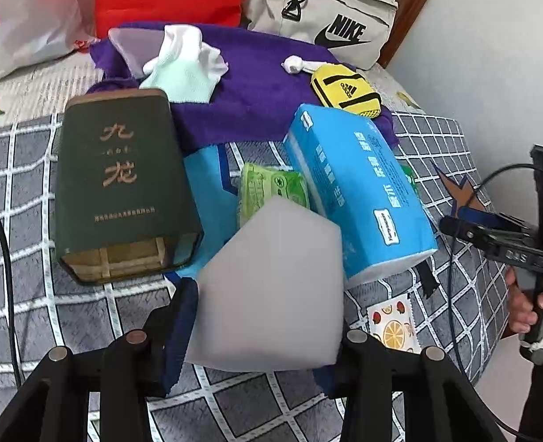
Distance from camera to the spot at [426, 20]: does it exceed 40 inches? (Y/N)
N

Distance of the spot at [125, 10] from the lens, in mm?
253 millimetres

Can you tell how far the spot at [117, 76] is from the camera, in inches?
8.1 inches

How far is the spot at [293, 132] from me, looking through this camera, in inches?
9.7 inches

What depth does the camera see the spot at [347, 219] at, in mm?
185 millimetres

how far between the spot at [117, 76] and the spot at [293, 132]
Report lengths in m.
0.183 metres

